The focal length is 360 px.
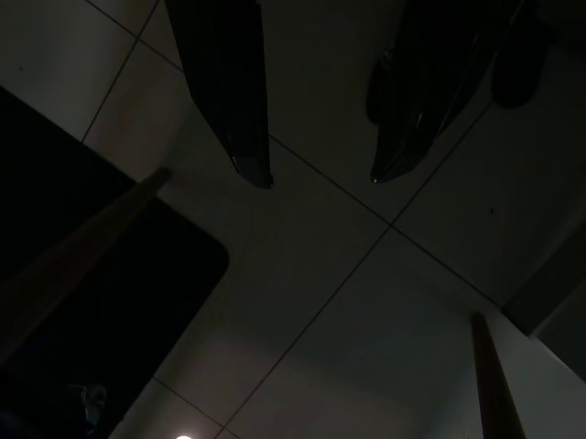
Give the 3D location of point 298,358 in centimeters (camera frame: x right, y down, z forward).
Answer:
(1.7, 29.4, 79.5)

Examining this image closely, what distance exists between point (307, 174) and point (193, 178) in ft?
0.754

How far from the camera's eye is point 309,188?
2.327 ft

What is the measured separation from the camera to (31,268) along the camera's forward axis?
0.368 m

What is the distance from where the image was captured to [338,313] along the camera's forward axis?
2.492 ft

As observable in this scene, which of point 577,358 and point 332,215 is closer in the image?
point 577,358

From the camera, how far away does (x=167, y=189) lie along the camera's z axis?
2.442 feet

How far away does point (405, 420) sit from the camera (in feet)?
2.635

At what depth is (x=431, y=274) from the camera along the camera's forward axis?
0.716m

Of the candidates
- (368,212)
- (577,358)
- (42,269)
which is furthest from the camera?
(368,212)

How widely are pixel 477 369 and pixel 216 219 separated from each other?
0.537m

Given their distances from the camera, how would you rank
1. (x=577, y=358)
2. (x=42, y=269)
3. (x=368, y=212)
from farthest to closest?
(x=368, y=212) → (x=577, y=358) → (x=42, y=269)

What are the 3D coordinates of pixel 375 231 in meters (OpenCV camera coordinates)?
(0.165, 0.015, 0.712)

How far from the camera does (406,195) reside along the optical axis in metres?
0.690

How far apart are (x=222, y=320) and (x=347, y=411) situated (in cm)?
34.9

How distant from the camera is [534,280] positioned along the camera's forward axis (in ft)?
2.240

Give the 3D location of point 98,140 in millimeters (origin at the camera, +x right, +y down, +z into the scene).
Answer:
(-398, -173, 745)

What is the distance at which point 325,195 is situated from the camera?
70.8 centimetres

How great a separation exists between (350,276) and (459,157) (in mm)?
307

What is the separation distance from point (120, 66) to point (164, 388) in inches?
27.91

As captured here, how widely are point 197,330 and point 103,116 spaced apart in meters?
0.493

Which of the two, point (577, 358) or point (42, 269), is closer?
point (42, 269)

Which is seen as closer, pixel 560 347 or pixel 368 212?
pixel 560 347
